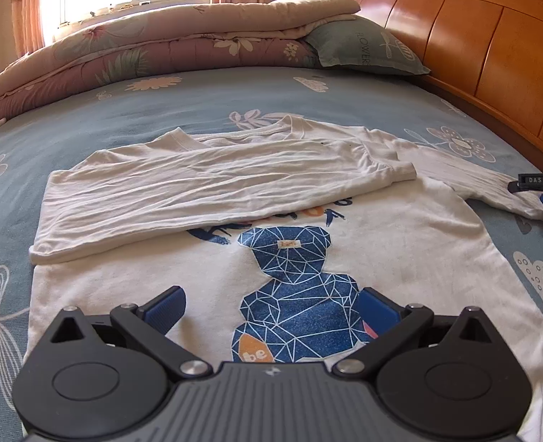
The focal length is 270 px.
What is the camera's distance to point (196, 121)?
0.375 m

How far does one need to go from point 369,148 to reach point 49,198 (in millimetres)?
367

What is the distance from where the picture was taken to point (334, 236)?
0.205m

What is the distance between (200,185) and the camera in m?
0.247

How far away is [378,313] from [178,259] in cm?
13.6

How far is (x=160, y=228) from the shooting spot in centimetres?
19.1

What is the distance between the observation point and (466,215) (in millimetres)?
230

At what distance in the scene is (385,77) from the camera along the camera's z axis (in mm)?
796

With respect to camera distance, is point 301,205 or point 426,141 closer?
point 301,205

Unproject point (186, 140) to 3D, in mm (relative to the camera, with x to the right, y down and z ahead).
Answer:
(-106, -101, 309)

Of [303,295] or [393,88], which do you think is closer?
[303,295]

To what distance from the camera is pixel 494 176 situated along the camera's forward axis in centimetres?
32.9

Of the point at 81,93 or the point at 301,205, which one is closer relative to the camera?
the point at 301,205

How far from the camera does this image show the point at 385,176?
0.255m

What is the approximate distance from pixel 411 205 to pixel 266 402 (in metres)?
0.246

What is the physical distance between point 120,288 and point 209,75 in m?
0.646

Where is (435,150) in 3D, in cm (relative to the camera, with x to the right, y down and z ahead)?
(26.3, -11.5, 35.8)

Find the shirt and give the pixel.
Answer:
(400,242)
